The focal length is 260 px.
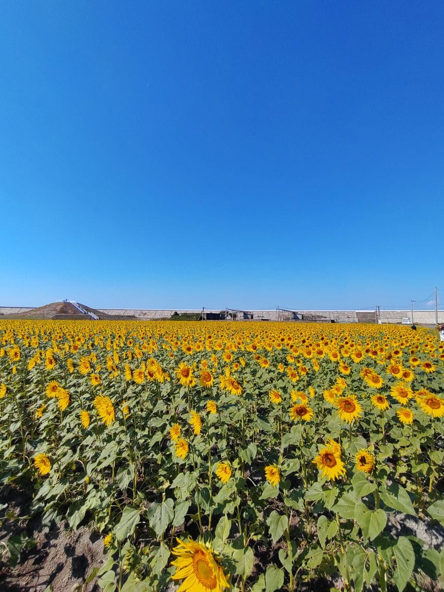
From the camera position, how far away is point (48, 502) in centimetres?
283

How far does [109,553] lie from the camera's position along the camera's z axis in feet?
7.13

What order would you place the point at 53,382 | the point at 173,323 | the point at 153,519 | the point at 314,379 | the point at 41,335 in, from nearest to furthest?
the point at 153,519 → the point at 53,382 → the point at 314,379 → the point at 41,335 → the point at 173,323

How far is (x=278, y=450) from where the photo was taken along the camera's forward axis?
3.52 metres

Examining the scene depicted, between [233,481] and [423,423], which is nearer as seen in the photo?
[233,481]

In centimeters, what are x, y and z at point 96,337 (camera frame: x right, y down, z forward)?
(-461, 153, 948)

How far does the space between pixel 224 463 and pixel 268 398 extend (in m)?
2.03

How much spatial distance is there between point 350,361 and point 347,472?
334cm

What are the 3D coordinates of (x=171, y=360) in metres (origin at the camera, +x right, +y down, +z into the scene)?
(-0.92, 1.19, 4.77)

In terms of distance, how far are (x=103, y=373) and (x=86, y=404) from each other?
771 millimetres

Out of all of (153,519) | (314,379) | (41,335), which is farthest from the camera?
(41,335)

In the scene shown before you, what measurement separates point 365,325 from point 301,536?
775 inches

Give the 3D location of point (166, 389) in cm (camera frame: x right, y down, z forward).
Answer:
(-72, 121, 333)

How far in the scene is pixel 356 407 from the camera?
254 centimetres

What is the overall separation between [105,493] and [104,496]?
24 mm

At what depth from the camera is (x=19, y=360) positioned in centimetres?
543

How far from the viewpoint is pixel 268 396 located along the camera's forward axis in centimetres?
418

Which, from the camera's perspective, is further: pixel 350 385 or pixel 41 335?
pixel 41 335

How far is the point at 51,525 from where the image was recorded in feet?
8.84

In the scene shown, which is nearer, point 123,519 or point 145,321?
point 123,519

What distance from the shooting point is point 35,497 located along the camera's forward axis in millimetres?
2848

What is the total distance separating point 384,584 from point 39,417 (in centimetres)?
495

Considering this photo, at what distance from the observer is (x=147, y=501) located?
2988 millimetres
